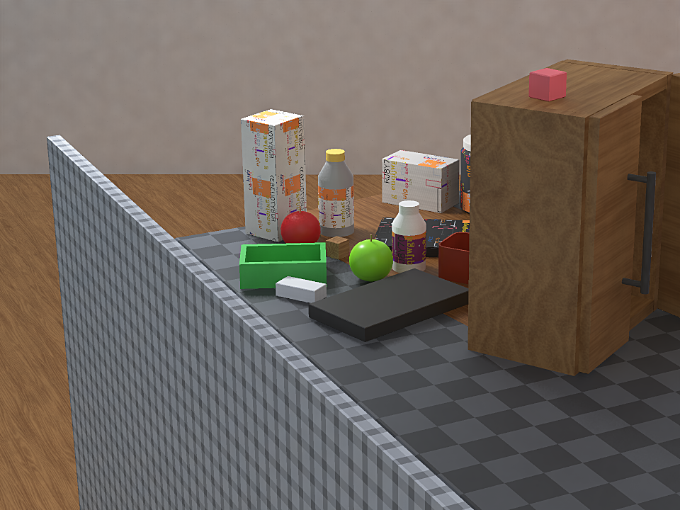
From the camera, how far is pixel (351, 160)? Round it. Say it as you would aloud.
five hundred eighty-four centimetres
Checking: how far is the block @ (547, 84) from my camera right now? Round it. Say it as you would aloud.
one hundred eighty centimetres
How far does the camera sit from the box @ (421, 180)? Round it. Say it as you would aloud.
two hundred forty-five centimetres
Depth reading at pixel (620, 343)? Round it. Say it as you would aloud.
one hundred ninety-two centimetres
